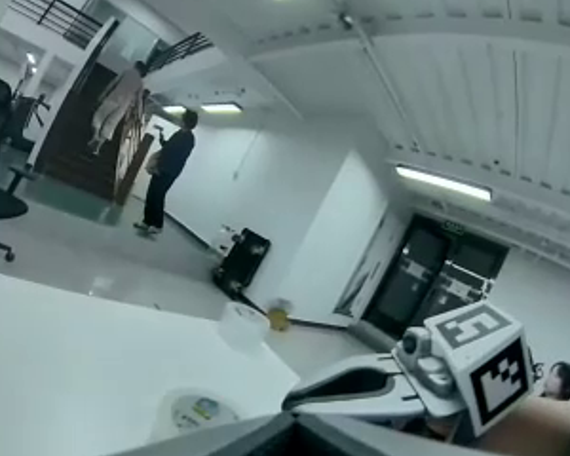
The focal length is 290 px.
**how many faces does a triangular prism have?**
Five

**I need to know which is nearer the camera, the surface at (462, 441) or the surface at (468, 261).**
The surface at (462, 441).

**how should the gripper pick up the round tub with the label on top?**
Grip gently around its sides

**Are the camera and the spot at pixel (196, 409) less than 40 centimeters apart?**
Yes.

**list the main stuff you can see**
White table, round containers, tagged gripper device, people, stairs, dark doors, ceiling lights, office chair

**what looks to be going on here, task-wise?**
A gripper with marker tags is being held near a white table with round containers on it, but the exact task isn't clear.

